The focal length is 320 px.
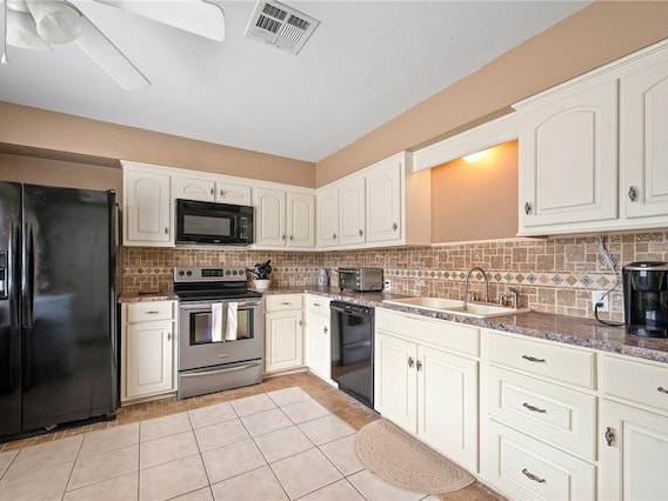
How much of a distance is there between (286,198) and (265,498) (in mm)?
2883

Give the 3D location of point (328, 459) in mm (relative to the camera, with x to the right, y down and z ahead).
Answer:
(-35, 1305, 1977)

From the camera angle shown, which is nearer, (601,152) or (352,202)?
(601,152)

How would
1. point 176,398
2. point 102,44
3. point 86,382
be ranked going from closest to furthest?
point 102,44 < point 86,382 < point 176,398

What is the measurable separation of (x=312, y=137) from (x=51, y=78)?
2070 mm

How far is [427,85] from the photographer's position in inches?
89.9

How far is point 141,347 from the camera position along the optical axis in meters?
2.71

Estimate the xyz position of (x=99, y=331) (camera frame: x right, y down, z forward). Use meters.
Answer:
(-1.80, 0.62, 2.39)

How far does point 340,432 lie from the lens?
2.30m

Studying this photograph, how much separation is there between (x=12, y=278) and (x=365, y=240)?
2.70m

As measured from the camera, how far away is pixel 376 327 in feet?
8.13

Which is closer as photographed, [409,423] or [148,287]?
[409,423]

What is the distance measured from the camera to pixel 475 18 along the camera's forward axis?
1.67 m

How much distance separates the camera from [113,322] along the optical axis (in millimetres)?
2449

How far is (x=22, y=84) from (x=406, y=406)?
3574mm

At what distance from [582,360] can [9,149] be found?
4238 mm

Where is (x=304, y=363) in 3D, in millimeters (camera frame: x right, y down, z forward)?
(-338, 1266, 3523)

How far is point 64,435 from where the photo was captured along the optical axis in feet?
7.33

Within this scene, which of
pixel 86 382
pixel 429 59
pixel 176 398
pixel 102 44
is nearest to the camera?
pixel 102 44

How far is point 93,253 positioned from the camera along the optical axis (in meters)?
2.37

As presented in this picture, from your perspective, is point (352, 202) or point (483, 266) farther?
point (352, 202)

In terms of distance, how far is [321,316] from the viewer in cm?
323

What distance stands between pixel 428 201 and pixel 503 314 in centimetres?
126
